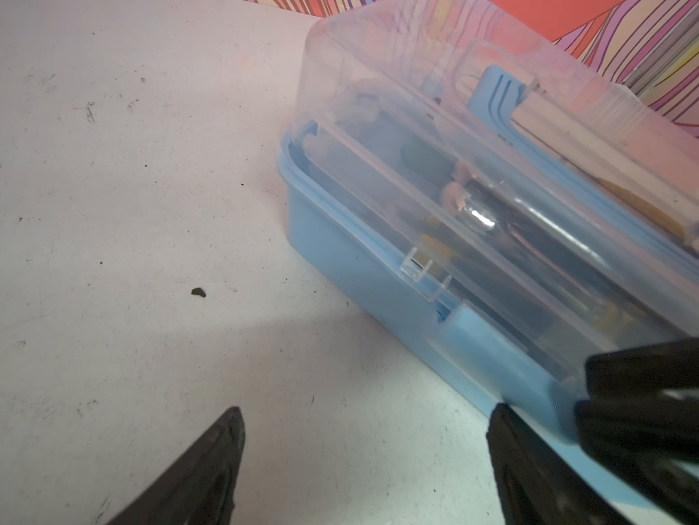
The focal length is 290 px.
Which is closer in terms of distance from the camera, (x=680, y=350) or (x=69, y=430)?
(x=680, y=350)

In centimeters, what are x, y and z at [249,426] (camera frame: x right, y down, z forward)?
(-5.1, 7.9, 15.5)

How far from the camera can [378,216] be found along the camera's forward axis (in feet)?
0.439

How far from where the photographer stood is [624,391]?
7.5cm

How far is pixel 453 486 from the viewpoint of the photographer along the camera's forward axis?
0.162 metres

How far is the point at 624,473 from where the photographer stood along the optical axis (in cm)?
6.8

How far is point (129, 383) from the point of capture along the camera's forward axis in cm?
15.3

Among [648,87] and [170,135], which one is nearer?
[170,135]

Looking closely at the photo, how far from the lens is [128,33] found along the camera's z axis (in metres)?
0.275

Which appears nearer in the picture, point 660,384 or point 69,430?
point 660,384

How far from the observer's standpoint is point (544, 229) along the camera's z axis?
0.100 meters

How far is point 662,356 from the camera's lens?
66 mm

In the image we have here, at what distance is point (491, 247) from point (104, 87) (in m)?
0.304

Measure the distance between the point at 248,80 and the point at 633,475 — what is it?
13.47 inches

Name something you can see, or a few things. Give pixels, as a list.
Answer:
- box (351, 272)

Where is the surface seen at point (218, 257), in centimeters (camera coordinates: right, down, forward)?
(-8.3, -0.4, 19.4)

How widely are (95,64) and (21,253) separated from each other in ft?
0.547

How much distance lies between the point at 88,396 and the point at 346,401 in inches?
4.95
